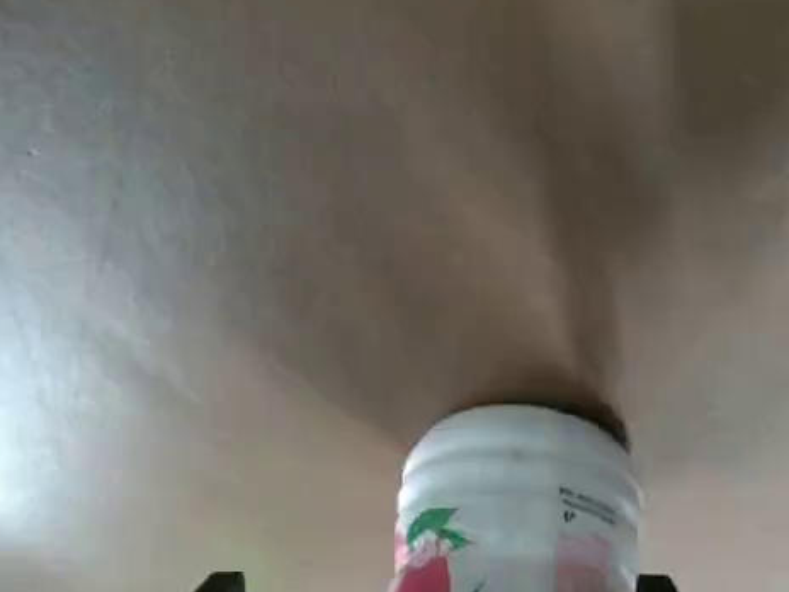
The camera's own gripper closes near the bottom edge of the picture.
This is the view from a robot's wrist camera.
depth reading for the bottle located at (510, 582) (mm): 133
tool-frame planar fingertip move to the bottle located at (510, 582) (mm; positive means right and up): (15, 11)
